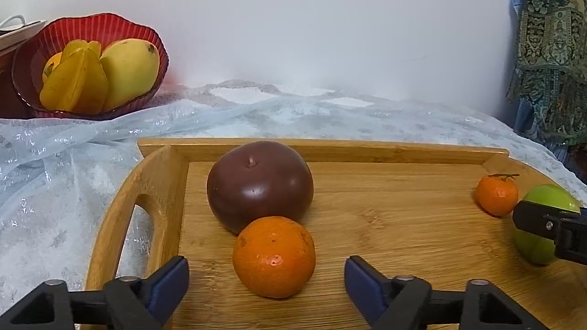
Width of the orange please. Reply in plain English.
Best guess: 1.7 inches.
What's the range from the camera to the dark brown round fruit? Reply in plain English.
Roughly 7.6 inches.
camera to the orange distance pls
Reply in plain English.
That's 6.2 inches.
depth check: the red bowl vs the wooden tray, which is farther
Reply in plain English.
Farther: the red bowl
